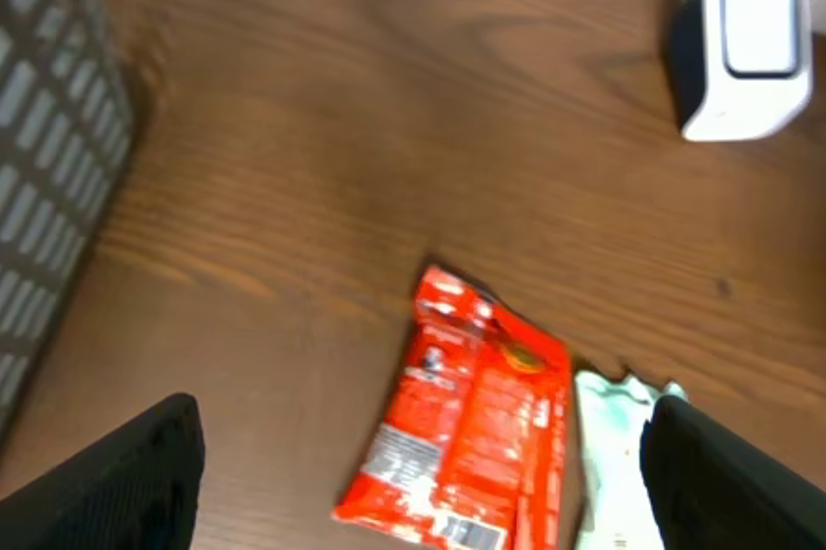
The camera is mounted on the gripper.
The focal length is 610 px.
**Question:** Give the two-axis move, ignoring depth, that centers the gripper on the red packet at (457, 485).
[A] right: 24 millimetres, down: 231 millimetres
[B] left: 24 millimetres, down: 231 millimetres
[C] right: 24 millimetres, up: 231 millimetres
[D] left: 24 millimetres, up: 231 millimetres
**Answer:** A

**Question:** Is the red packet beyond where the jaws end up after a 410 millimetres advance along their pointing direction?
[A] Yes
[B] No
**Answer:** B

